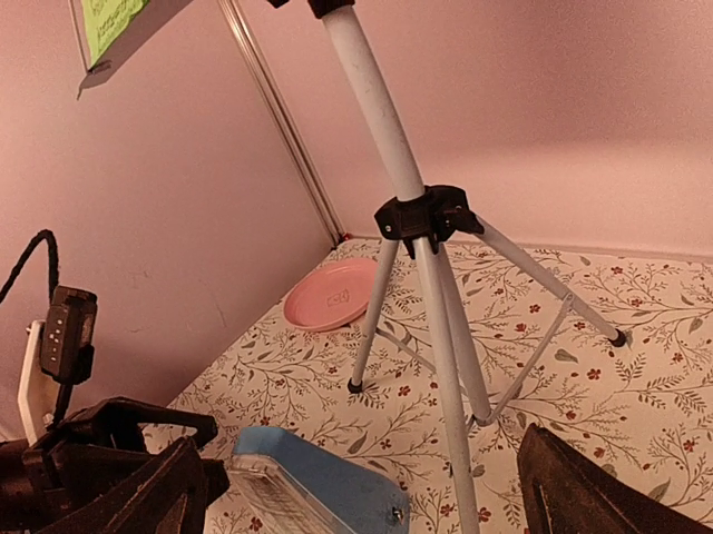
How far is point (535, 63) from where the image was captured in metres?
0.436

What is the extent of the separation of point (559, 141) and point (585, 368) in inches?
12.77

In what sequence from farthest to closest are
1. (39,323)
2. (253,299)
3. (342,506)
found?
(253,299)
(342,506)
(39,323)

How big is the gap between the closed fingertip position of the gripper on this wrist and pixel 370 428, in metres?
0.371

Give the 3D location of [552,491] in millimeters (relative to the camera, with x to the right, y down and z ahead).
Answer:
(50, 59, 78)

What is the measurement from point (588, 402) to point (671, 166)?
1.124ft

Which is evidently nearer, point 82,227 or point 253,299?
point 82,227

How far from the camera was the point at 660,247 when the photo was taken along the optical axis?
18.05 inches

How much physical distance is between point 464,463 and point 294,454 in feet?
0.358

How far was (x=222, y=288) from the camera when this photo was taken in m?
0.778

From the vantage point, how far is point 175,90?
2.123 ft

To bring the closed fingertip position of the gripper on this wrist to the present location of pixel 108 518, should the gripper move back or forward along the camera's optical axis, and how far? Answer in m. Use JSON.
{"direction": "back", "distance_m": 0.041}

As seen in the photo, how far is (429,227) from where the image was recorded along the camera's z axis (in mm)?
219

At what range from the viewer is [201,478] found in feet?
0.305

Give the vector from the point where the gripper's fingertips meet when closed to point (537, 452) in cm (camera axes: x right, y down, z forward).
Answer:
(4.7, -0.2, -0.8)

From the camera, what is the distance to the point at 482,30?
1.480 ft

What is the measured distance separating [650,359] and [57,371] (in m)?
0.531

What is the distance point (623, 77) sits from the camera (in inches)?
14.46

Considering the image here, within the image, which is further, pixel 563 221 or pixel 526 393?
pixel 563 221

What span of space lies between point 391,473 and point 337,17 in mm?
413

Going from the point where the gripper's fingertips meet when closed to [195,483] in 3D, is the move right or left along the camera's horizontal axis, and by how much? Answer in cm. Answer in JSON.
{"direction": "left", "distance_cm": 4.7}

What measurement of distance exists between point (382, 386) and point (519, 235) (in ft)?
1.192

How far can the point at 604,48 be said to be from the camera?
36.0cm

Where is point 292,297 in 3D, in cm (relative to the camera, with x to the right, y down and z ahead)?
(-12.8, 6.3, 73.1)

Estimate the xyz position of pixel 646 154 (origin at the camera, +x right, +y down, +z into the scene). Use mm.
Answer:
(400, -154, 405)

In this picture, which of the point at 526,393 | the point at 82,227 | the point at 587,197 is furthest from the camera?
the point at 82,227

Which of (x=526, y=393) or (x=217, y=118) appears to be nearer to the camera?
(x=526, y=393)
